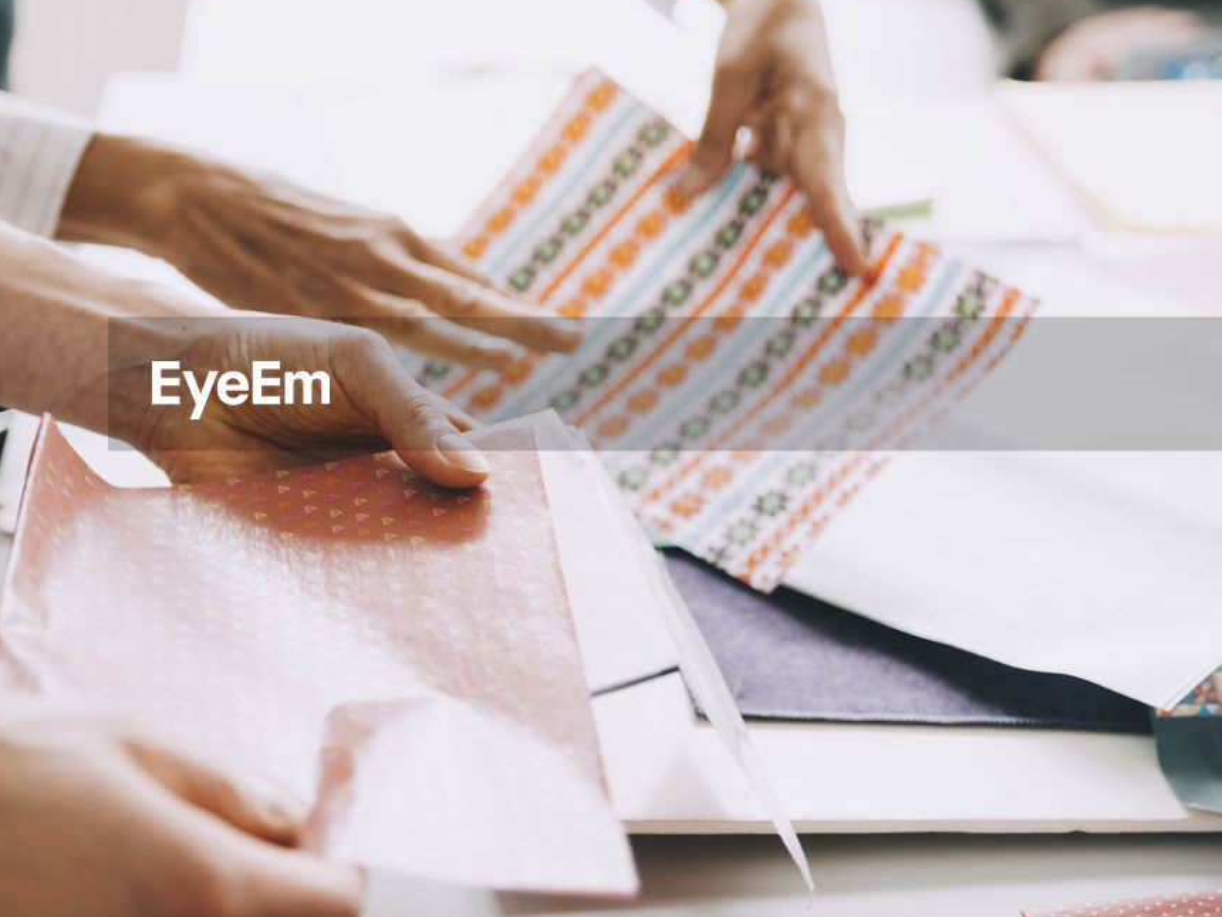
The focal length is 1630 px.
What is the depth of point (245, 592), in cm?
46.5
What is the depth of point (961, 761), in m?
0.553
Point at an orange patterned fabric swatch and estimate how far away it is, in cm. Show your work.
Location: (334, 653)
Opposite edges: (23, 522), (601, 768)
Span in the image = sqrt((601 - 23)^2 + (768 - 522)^2) = 628 px
Real span: about 17.0 cm
Distance from the camera = focal length * real span / span in the image = 1630 * 17.0 / 628 = 44.1 cm
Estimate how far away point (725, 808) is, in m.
0.522
